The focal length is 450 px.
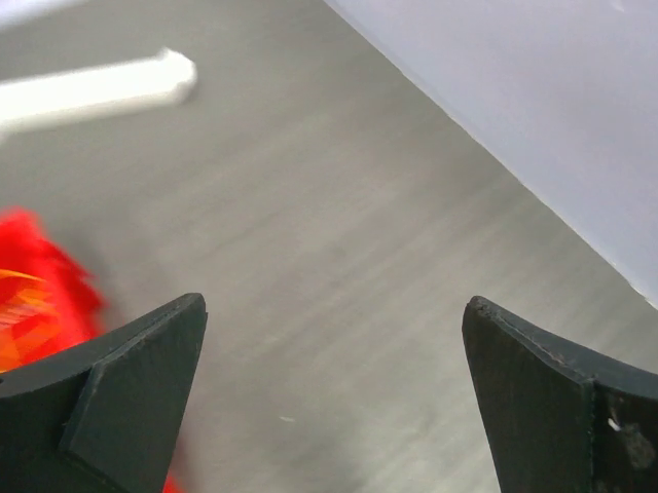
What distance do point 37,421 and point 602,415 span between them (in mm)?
89

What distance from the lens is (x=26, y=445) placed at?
0.217 feet

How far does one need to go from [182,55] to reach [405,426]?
13.60 inches

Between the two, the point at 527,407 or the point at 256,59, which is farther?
the point at 256,59

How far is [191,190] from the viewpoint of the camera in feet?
1.159

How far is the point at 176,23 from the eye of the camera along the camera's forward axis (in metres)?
0.445

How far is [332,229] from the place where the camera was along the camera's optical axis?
0.339m

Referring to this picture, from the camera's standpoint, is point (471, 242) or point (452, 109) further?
point (452, 109)

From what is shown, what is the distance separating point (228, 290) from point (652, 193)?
0.302m

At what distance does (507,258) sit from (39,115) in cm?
39.5

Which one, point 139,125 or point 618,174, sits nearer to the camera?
point 618,174

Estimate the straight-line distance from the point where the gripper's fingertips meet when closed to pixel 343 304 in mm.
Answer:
164

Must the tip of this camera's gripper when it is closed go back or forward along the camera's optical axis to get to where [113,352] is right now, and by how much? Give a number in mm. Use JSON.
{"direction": "back", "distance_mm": 55}

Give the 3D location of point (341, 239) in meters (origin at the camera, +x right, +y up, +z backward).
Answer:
(0.010, 0.005, -0.335)

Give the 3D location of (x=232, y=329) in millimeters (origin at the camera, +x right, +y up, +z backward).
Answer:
(-65, -56, -302)

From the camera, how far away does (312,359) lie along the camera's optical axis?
29.3 cm

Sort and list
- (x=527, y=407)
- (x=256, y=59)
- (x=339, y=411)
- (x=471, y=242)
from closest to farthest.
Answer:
(x=527, y=407)
(x=339, y=411)
(x=471, y=242)
(x=256, y=59)

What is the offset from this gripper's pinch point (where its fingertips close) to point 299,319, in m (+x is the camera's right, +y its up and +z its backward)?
(-0.020, -0.031, -0.157)

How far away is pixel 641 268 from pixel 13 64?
566mm

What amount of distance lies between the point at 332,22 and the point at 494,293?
1.031 feet

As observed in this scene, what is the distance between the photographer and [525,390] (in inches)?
3.87

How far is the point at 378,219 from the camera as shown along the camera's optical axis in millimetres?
344

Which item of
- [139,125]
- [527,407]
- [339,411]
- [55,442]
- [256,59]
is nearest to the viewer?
[55,442]

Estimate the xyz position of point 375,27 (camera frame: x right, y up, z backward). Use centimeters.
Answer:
(4.7, 21.8, -44.1)

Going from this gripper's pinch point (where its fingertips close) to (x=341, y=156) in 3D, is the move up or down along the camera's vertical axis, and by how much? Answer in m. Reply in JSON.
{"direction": "up", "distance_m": 0.095}

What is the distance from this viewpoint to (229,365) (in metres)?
0.291

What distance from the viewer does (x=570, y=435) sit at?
80 mm
